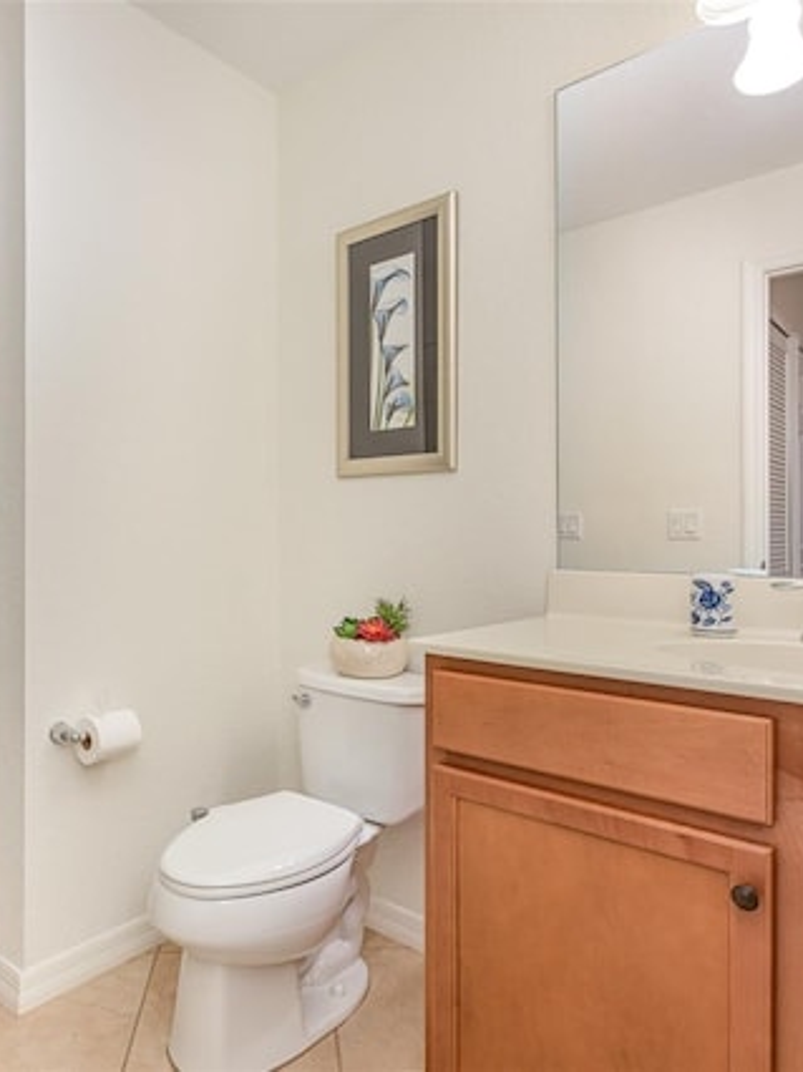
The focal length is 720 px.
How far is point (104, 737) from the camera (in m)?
1.660
